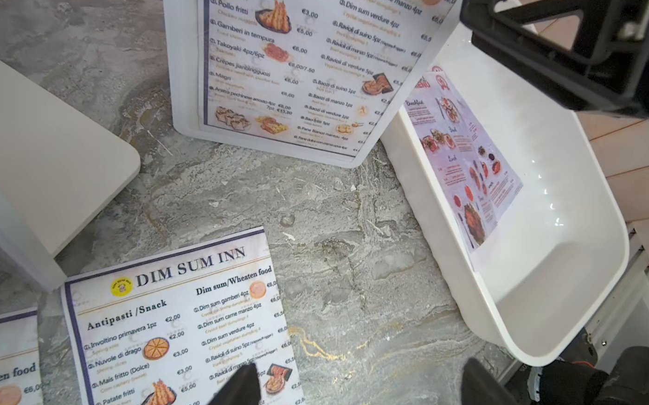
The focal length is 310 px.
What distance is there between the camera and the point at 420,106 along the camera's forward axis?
34.1cm

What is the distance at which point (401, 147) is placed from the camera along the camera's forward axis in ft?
0.940

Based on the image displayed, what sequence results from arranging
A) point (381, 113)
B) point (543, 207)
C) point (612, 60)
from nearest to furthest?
point (612, 60)
point (381, 113)
point (543, 207)

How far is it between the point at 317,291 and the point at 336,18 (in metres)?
0.206

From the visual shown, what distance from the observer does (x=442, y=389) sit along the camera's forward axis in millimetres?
304

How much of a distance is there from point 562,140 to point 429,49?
28.7 cm

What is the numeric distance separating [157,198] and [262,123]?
0.099 metres

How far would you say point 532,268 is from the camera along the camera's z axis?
0.366m

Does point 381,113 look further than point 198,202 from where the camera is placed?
No

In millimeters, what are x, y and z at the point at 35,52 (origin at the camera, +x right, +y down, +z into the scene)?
(-212, -106, 256)

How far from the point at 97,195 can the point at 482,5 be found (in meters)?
0.273

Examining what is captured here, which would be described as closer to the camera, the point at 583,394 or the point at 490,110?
the point at 583,394

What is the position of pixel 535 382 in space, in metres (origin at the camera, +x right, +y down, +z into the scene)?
(0.234, 0.187, 0.322)

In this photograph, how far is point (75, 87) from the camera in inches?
10.22

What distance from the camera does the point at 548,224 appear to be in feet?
1.277

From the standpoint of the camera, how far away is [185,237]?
0.869 feet

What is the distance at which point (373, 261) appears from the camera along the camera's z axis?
0.308m
